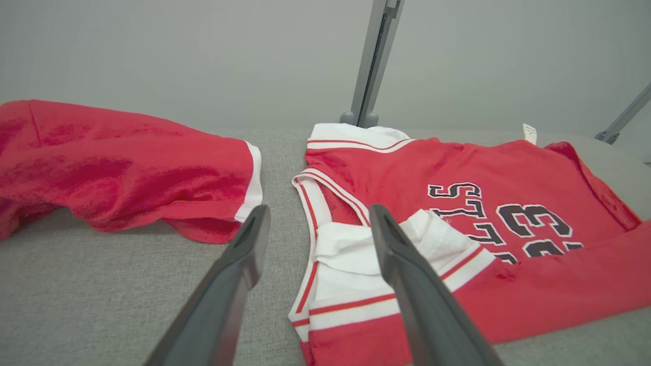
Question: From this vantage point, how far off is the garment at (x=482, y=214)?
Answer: 10.2 in

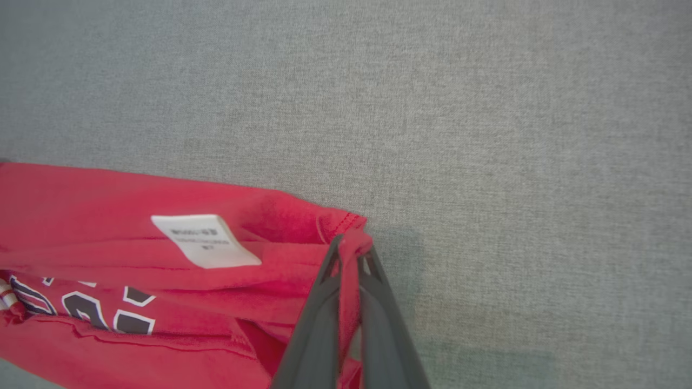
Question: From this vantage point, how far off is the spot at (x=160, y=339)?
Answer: 6.0 in

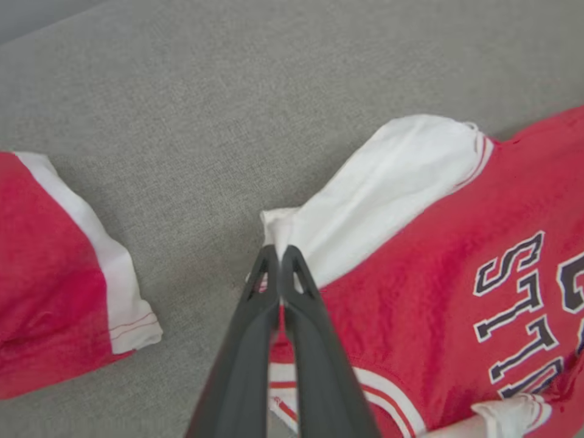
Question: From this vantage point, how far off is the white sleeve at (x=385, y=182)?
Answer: 5.7 in

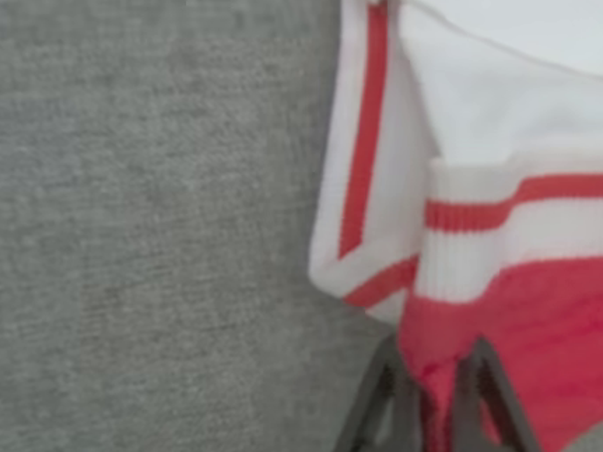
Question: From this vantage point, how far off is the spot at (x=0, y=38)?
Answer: 4.9 in

